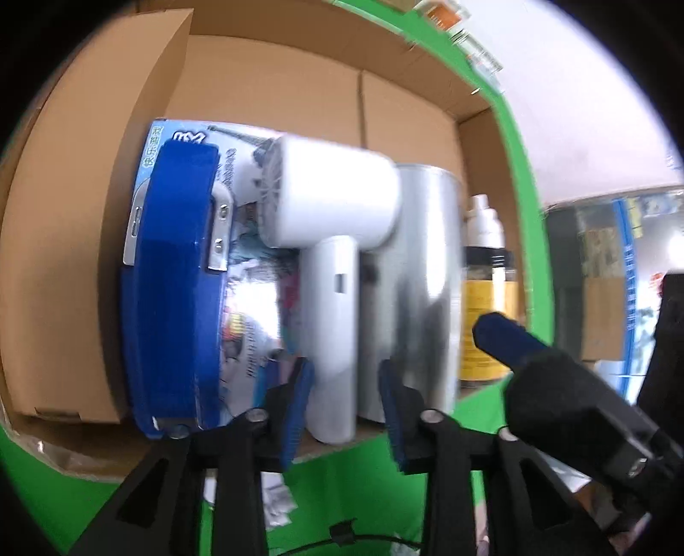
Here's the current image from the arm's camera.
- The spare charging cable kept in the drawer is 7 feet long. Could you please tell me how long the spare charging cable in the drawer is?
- 7 feet long.
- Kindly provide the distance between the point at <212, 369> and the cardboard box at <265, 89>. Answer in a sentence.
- Taking depth into account, the point at <212, 369> and the cardboard box at <265, 89> are 0.216 m apart.
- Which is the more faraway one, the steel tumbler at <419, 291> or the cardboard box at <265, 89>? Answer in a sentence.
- Between the steel tumbler at <419, 291> and the cardboard box at <265, 89>, the one lying at greater depth is the cardboard box.
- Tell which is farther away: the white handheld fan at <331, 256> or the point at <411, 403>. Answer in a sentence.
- Given the white handheld fan at <331, 256> and the point at <411, 403>, the farther one from the lens is the white handheld fan at <331, 256>.
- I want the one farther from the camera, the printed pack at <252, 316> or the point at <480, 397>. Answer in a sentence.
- Of the printed pack at <252, 316> and the point at <480, 397>, the one farther from the camera is the point at <480, 397>.
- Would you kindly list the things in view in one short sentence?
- In view are a cardboard box, a blue curved object with metal fittings, a white fan-like device, a silver cylinder, a bottle with a yellow label, a printed pack and gripper fingers.
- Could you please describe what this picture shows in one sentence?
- A robot or hand-held gripper is positioned over an open container of assorted items resting on a green surface.
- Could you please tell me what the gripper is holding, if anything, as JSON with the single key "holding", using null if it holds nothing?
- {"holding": null}
